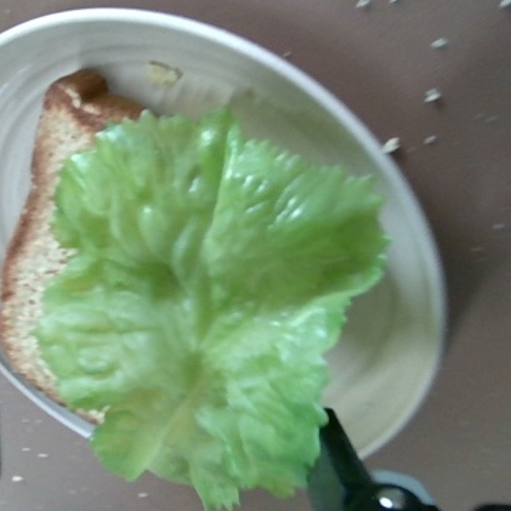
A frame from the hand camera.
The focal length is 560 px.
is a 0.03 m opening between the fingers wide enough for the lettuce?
no
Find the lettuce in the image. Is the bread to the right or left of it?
left
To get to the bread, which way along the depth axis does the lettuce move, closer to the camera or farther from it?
farther
